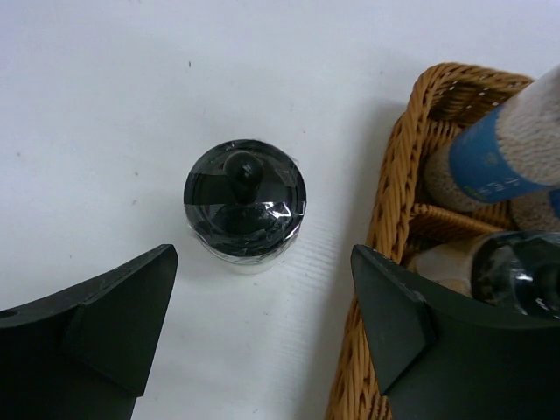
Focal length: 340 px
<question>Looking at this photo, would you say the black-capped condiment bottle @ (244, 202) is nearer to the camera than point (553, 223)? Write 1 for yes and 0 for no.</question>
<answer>1</answer>
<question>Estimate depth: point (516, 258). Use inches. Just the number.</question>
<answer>6.4</answer>
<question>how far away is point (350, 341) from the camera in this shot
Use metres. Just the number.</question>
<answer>0.237</answer>
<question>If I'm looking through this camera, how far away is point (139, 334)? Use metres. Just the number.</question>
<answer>0.112</answer>
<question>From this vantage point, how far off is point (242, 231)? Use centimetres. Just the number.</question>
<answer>16.7</answer>
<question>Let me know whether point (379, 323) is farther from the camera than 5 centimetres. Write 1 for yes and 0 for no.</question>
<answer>1</answer>
